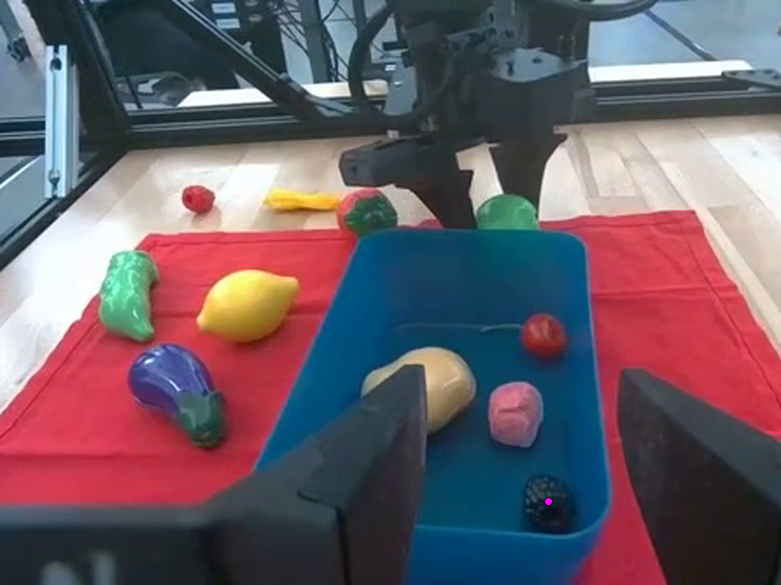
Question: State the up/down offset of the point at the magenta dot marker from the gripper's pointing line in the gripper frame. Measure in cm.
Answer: 10.6 down

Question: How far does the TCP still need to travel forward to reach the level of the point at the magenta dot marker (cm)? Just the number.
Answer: 10.3

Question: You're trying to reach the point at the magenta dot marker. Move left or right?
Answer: right

